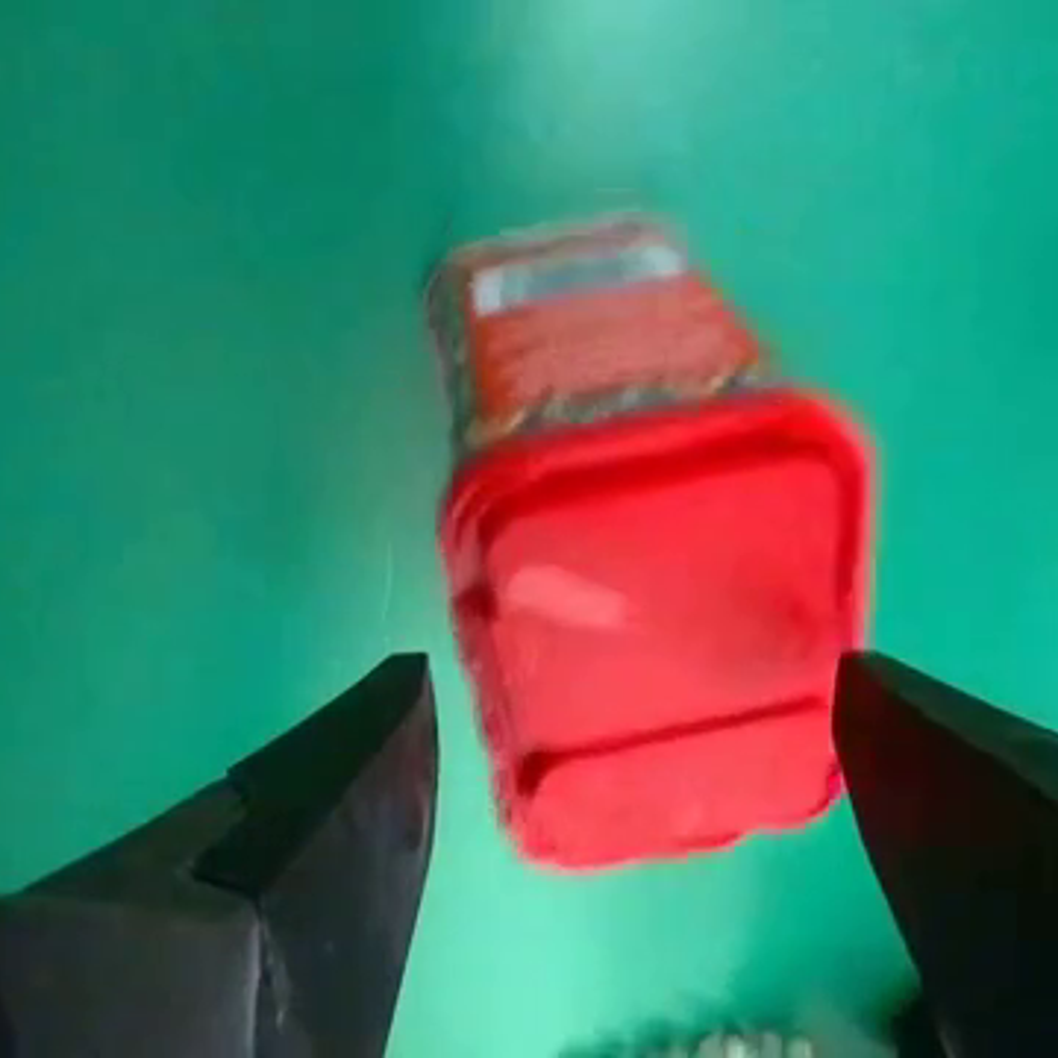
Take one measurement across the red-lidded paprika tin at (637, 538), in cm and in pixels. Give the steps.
Real span ≈ 4.7 cm
Endpoints: (448, 568), (869, 502)
Span in pixels = √((869 - 448)² + (568 - 502)²) = 426 px
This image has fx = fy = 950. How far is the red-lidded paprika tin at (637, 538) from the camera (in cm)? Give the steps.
Distance = focal length × real span / span in pixels = 950 × 4.7 / 426 = 10.5 cm
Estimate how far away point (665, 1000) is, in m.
0.309
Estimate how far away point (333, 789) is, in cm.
7.2
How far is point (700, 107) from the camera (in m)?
0.160
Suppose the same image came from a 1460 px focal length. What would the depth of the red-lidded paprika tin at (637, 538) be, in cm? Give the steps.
Distance = focal length × real span / span in pixels = 1460 × 4.7 / 426 = 16.1 cm
